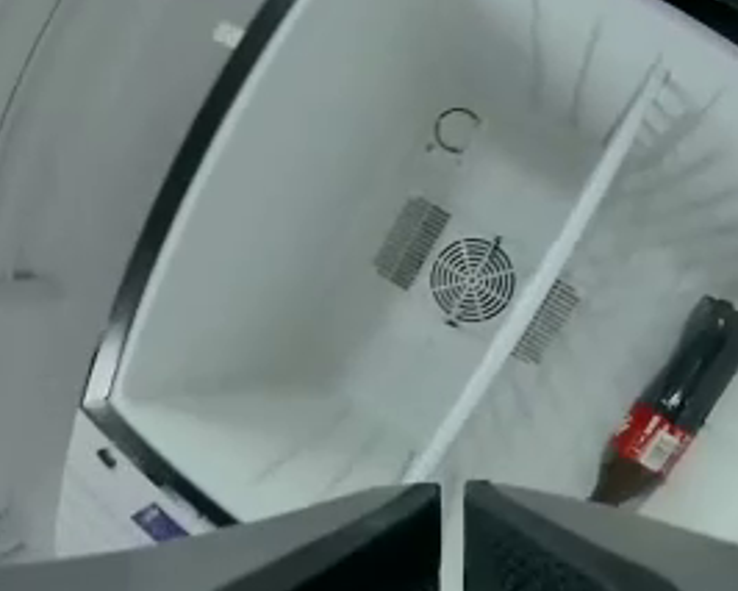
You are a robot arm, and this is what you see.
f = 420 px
In this picture, how far from the camera is point x=167, y=267? Reply in plain English.
I'd estimate 9.8 inches.
In this picture, how far from the camera is point x=425, y=384? Reply in plain English.
I'd estimate 16.0 inches.
In this picture, how far from the camera is point x=289, y=392? Reply in plain English.
I'd estimate 15.3 inches.
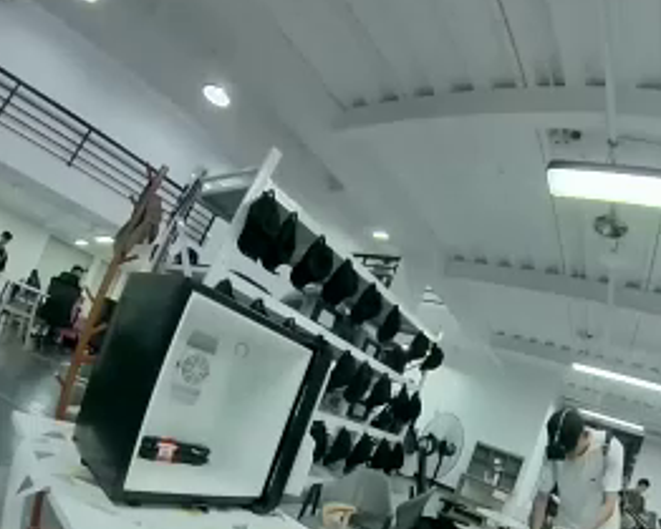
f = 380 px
In this picture, how far from the camera is point x=66, y=308? Reply in plain English.
I'd estimate 150.2 inches.
In this picture, how far from the camera is point x=440, y=245? Reply in plain English.
I'd estimate 144.6 inches.
In this picture, how far from the camera is point x=616, y=358? Reply in plain English.
I'd estimate 142.3 inches.
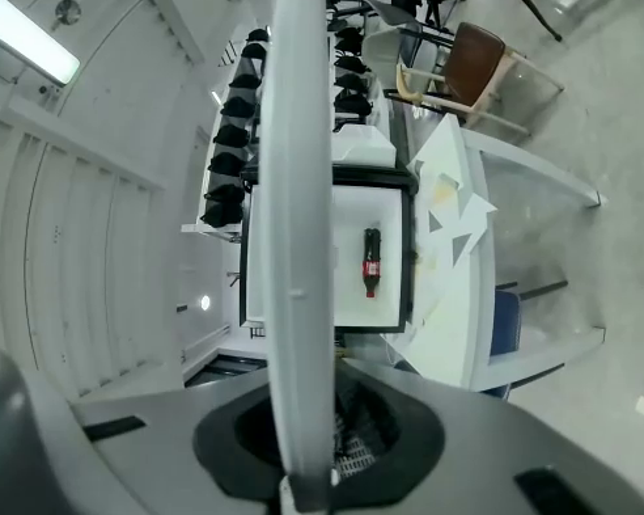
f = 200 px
In this picture, how far from the camera is point x=314, y=374? Reply in plain English.
I'd estimate 2.2 inches.
In this picture, how far from the camera is point x=458, y=304? Reply in plain English.
I'd estimate 12.4 inches.
In this picture, how far from the camera is point x=436, y=292? Reply in plain English.
I'd estimate 15.4 inches.
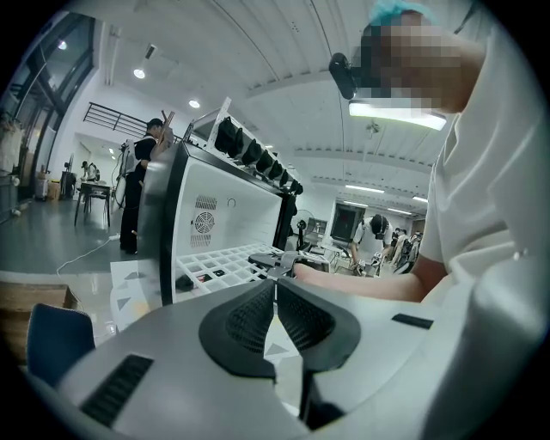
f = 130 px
In this picture, how far from the camera is point x=241, y=156? Reply in plain English.
I'd estimate 43.2 inches.
In this picture, how far from the camera is point x=283, y=222? Reply in plain English.
I'd estimate 20.1 inches.
In this picture, how far from the camera is point x=326, y=110? Reply in plain English.
I'd estimate 61.5 inches.
